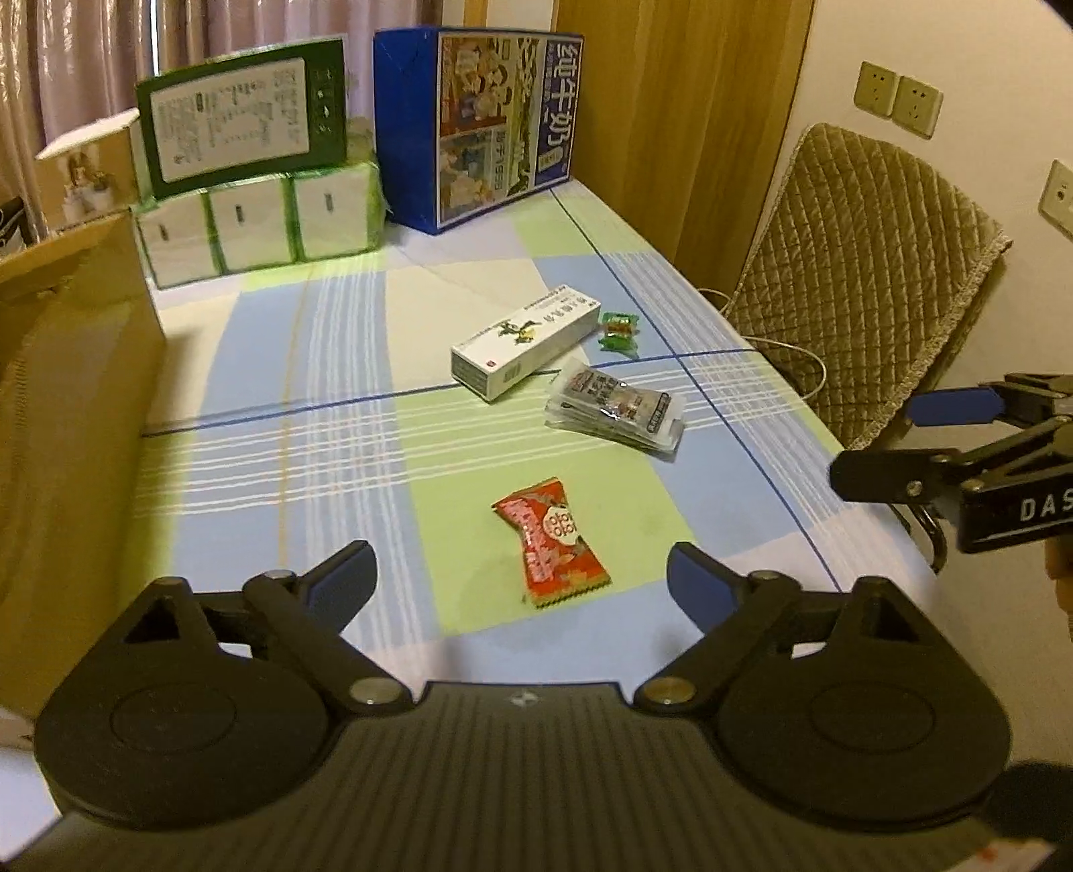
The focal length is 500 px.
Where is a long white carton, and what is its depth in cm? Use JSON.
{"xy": [520, 343], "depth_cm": 34.2}
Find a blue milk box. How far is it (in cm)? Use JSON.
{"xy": [475, 110], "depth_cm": 45.2}
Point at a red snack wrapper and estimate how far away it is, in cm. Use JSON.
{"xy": [564, 567], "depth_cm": 24.4}
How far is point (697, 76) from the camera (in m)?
0.643
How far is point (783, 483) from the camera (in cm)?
30.6
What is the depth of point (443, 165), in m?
0.461
